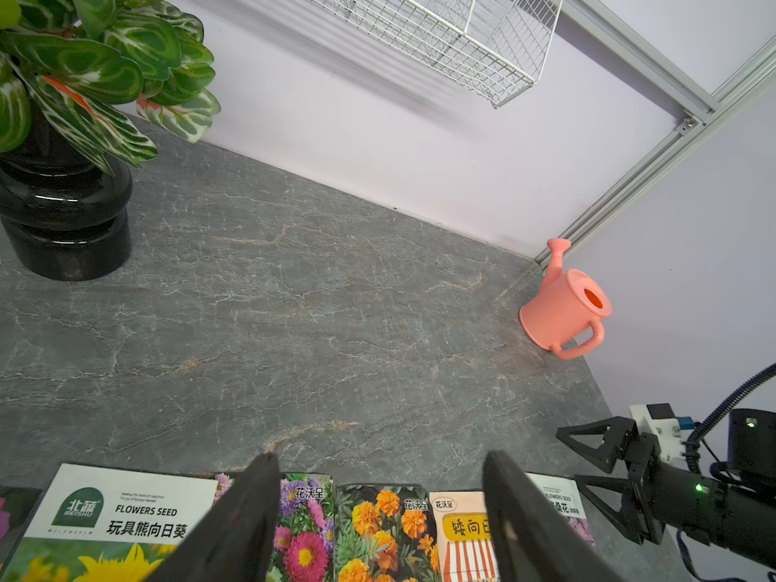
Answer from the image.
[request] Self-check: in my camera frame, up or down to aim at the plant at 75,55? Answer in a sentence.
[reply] To be aimed dead at the plant at 75,55, I should move in my camera view up.
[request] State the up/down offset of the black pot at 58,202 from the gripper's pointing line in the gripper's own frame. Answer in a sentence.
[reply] From the hand camera's perspective, the black pot at 58,202 is offset from the gripper centerline by 24 mm up.
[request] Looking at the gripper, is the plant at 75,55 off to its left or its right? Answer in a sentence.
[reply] To grasp the plant at 75,55, the jaws have to slide left.
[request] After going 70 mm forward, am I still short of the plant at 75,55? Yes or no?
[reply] yes
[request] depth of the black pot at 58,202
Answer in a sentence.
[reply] The camera is separated from the black pot at 58,202 by 269 mm.
